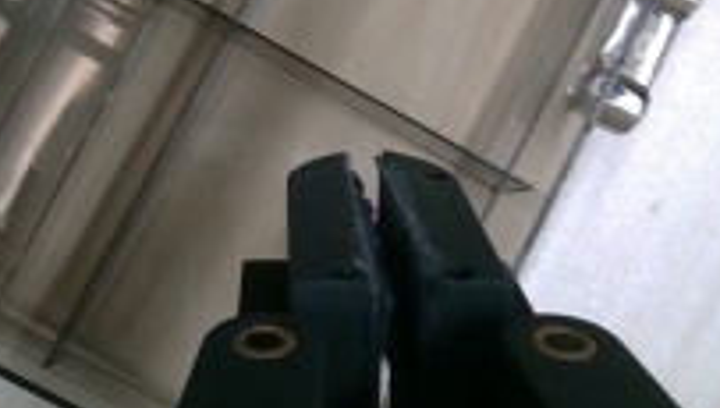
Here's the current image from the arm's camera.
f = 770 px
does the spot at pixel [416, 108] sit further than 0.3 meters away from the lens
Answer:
No
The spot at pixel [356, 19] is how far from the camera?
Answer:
16.4 centimeters
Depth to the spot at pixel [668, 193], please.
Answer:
17.1 centimeters
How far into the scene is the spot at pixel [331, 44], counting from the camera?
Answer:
16.3 centimeters
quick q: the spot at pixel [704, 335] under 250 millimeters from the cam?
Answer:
Yes
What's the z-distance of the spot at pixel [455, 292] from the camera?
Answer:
7.8 centimeters
